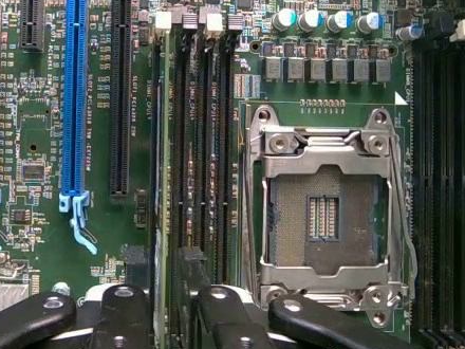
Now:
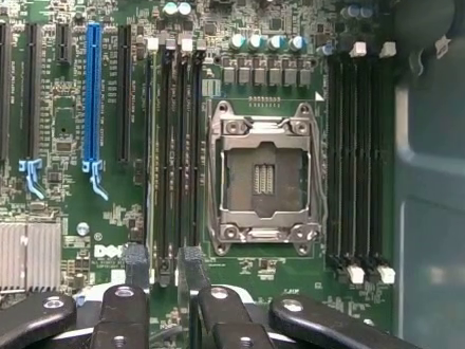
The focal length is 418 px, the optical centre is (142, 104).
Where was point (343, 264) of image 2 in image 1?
[444, 347]
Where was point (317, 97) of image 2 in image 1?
[398, 100]
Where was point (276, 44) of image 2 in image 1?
[341, 24]
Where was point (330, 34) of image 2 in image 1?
[415, 10]
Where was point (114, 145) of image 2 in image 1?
[106, 170]
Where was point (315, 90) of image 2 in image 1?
[394, 90]
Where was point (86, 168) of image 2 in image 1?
[64, 206]
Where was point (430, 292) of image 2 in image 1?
out of view
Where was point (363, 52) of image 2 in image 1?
out of view
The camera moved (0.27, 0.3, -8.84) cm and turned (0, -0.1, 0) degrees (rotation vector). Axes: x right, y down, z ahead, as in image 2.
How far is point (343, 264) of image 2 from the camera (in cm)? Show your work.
Match in image 1: (444, 347)
Lens distortion: small
With the camera's turn undone = (444, 347) rotated by (0, 0.1, 0) degrees = (445, 347)
Disparity in x = 445 - 343 = 102 px
Pixels from centre = 445 - 142 = 303 px
Depth = (focal length * move right - pixels from centre * move ahead) / disparity = (418 * 0.27 - 303 * (-8.84)) / 102 = (112.86 - (-2678.52)) / 102 = 2791.38 / 102 = 27.4 cm
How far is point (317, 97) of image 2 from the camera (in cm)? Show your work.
Match in image 1: (398, 100)
Lens distortion: small
With the camera's turn undone = (398, 100) rotated by (0, 0.1, 0) degrees = (399, 100)
Disparity in x = 399 - 317 = 82 px
Pixels from centre = 399 - 142 = 257 px
Depth = (focal length * move right - pixels from centre * move ahead) / disparity = (418 * 0.27 - 257 * (-8.84)) / 82 = (112.86 - (-2271.88)) / 82 = 2384.74 / 82 = 29.1 cm
